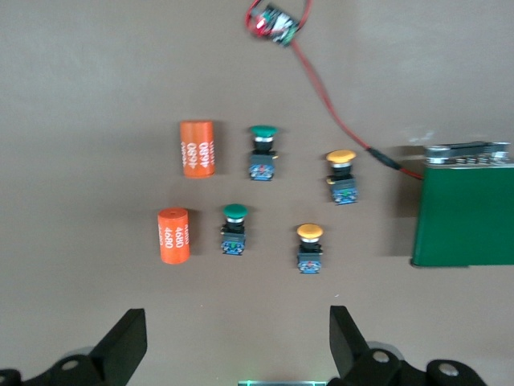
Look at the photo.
1. If I stand where the camera is, which way do I move my hand to go from the yellow-capped button at (307,231) to the orange cylinder at (197,133), left or right?
left
2. For a person standing opposite the camera and facing it, which side of the yellow-capped button at (307,231) is the orange cylinder at (197,133) on from their point of view, right or left?
right
3. With y pointing up, when moving the mouse from the yellow-capped button at (307,231) to the orange cylinder at (197,133), is the vertical offset negative or positive?
positive
4. Scanning the photo from top to bottom, which of the orange cylinder at (197,133) or the green-capped button at (234,211) would you reach last?
the green-capped button
